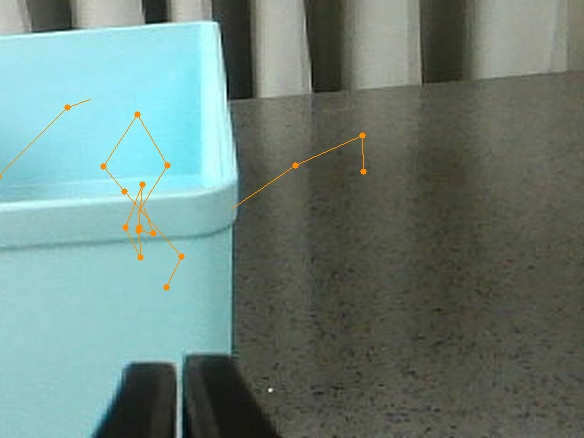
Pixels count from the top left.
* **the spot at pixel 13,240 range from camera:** 26.7 cm
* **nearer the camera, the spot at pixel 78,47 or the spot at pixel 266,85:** The spot at pixel 78,47
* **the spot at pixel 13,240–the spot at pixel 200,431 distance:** 18.8 cm
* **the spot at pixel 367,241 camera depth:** 48.7 cm
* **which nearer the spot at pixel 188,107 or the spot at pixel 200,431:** The spot at pixel 200,431
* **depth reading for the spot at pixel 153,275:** 27.8 cm
